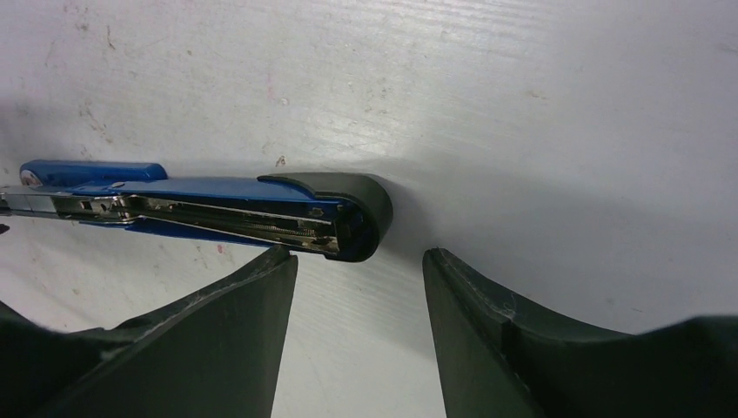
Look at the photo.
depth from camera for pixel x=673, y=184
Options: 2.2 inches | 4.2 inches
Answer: 4.2 inches
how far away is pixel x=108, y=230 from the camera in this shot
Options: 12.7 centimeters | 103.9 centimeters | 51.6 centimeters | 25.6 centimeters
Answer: 25.6 centimeters
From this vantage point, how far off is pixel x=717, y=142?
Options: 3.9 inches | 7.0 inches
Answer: 3.9 inches
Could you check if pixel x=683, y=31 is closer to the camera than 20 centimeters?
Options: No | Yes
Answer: Yes
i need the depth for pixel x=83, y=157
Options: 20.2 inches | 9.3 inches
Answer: 9.3 inches
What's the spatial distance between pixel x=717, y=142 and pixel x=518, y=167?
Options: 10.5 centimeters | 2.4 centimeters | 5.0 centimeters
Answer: 5.0 centimeters
